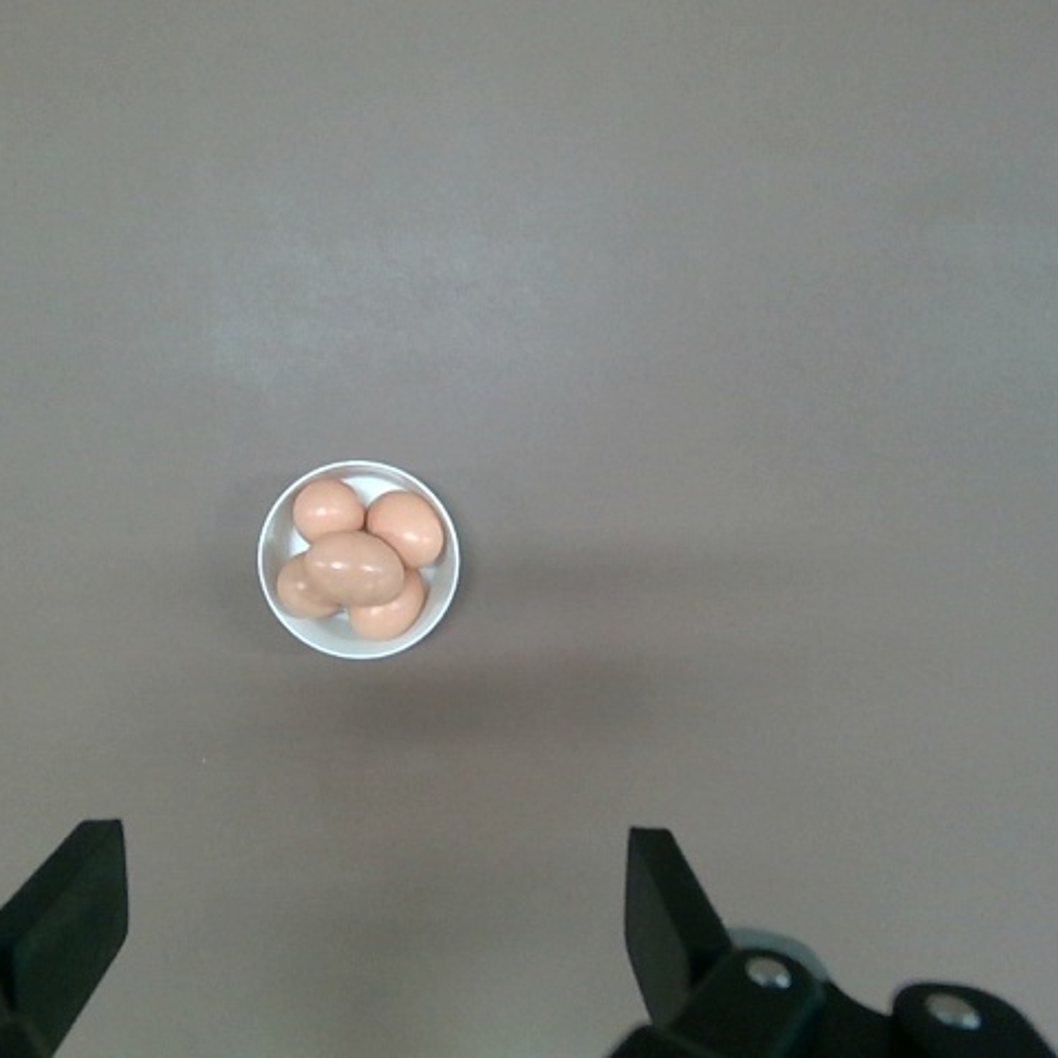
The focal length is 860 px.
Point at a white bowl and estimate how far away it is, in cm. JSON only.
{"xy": [373, 479], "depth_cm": 53.1}
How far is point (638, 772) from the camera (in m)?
0.57
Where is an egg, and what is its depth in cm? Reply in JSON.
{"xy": [402, 519], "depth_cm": 50.5}
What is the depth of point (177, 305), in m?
0.53
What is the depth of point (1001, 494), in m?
0.55
